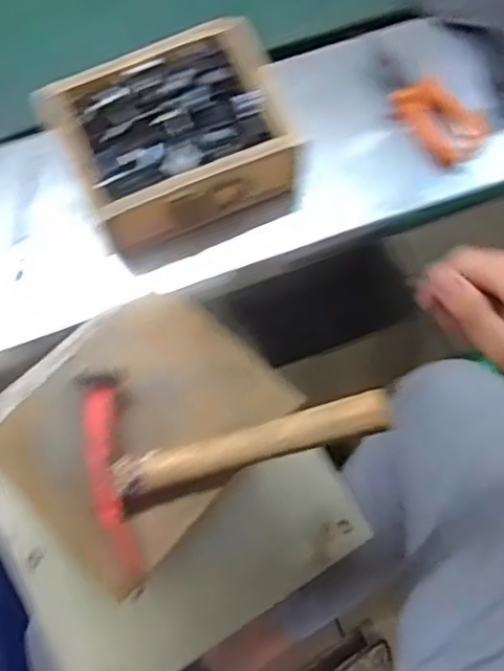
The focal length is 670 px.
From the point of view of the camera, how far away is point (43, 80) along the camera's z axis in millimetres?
727

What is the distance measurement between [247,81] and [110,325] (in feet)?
0.783

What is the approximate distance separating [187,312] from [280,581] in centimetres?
24.7

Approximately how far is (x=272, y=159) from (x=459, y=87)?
20.7 centimetres

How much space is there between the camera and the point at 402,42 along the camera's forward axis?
2.089ft

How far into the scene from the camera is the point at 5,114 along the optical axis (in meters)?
0.698

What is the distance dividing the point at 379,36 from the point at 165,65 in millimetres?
224

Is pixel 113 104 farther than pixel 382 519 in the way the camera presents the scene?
No

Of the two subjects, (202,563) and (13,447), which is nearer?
(13,447)

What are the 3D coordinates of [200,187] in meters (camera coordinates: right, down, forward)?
(-0.042, -0.121, 0.542)

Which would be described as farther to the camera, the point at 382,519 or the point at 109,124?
the point at 382,519

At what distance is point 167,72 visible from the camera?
22.20 inches

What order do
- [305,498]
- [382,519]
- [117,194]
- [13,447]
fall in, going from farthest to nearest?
[382,519], [305,498], [117,194], [13,447]

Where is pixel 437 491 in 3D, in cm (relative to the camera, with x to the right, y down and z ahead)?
(17.5, 14.7, 63.6)

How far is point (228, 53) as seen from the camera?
0.560m

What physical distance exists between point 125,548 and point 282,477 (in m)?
0.186

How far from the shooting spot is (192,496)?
46.6 centimetres

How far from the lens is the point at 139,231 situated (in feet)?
1.799

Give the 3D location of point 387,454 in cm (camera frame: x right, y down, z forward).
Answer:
(13.3, 11.7, 66.2)

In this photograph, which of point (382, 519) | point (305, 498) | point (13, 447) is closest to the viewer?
point (13, 447)

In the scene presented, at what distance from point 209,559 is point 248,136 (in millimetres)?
351

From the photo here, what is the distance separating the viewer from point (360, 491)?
679 millimetres

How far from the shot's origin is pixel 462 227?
123.8 centimetres
